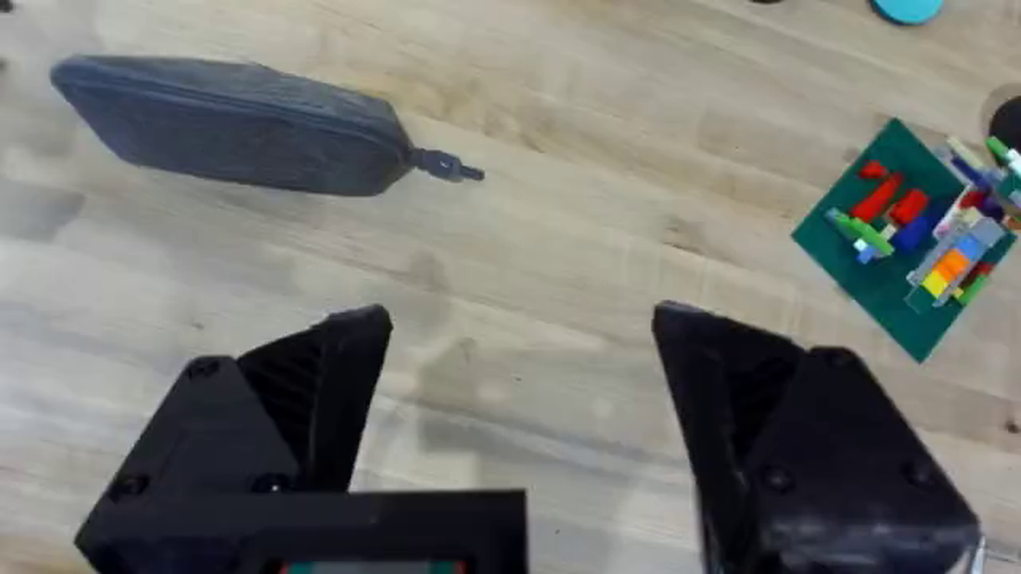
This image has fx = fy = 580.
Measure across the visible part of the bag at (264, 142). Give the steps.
Real size ≈ 8.5 cm
Edge pixels: (259, 183), (274, 71)
Apparent size = √((274 - 259)² + (183 - 71)²) = 113 px
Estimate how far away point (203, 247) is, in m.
0.445
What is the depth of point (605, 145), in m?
0.502
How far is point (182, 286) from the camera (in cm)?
43.9
